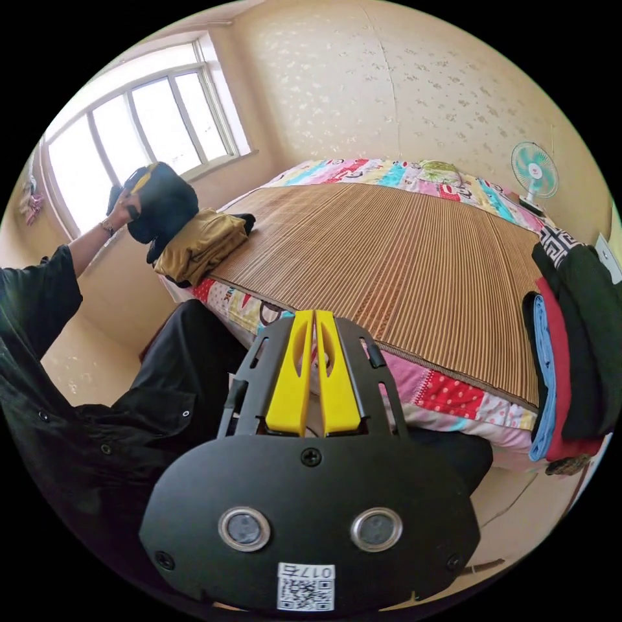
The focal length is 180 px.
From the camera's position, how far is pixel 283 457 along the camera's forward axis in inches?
1.73

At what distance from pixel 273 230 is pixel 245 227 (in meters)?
0.122

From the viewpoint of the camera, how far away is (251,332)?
40.8 cm

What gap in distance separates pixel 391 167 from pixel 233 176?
1.440m

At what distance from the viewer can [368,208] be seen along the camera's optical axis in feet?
2.036

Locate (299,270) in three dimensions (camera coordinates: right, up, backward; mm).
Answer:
(-30, 122, -459)

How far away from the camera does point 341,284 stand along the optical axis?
1.340 feet

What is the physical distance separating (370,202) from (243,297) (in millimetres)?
643

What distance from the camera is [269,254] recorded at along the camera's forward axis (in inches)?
21.03

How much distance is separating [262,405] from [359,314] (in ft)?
1.013

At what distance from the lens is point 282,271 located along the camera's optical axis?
1.556 feet

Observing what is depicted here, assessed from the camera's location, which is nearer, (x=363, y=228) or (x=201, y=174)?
(x=363, y=228)

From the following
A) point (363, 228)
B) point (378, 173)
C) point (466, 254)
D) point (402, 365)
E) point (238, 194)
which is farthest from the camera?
point (238, 194)

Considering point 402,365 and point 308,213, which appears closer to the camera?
point 402,365

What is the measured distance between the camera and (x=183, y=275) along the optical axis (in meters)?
0.504

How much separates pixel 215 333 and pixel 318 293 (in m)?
0.318

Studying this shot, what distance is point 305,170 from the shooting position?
1254 millimetres

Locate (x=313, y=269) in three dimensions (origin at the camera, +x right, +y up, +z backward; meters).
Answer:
(0.007, 0.124, -0.452)

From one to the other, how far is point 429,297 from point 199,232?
0.723m

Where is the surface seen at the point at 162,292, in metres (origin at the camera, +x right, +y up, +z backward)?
(-1.324, 0.226, -1.302)

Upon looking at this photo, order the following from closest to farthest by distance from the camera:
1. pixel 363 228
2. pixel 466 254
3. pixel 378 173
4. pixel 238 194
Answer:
1. pixel 466 254
2. pixel 363 228
3. pixel 378 173
4. pixel 238 194

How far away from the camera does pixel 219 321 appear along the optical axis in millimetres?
507

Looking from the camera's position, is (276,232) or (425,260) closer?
(425,260)
